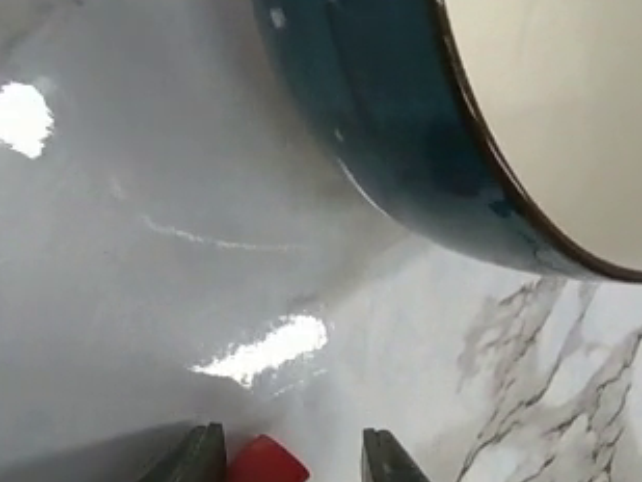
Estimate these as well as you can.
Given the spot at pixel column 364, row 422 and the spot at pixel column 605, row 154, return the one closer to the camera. the spot at pixel column 605, row 154
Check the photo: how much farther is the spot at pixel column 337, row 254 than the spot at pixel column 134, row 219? approx. 2.7 cm
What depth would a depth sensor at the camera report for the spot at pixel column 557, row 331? approx. 21.3 cm
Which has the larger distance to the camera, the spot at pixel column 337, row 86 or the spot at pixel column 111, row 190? the spot at pixel column 111, row 190
